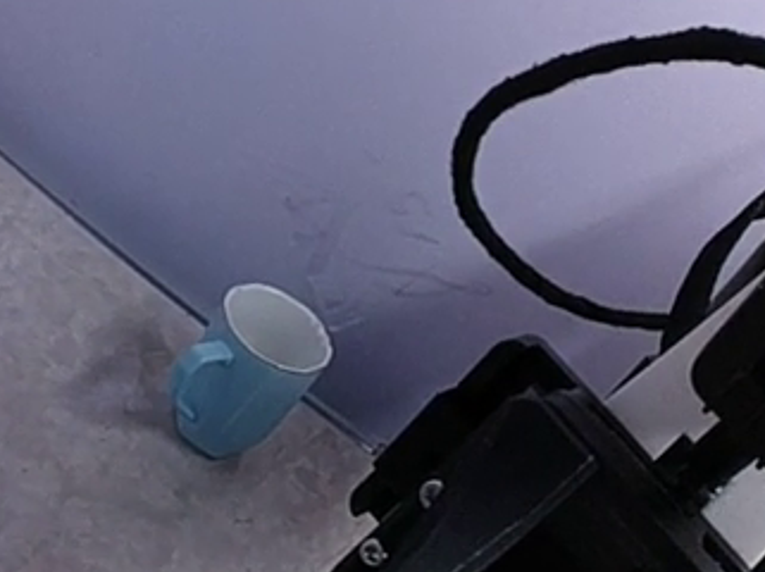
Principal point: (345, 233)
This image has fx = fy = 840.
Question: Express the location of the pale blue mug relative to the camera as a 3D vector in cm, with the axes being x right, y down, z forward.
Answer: [-6.6, 9.9, 54.0]

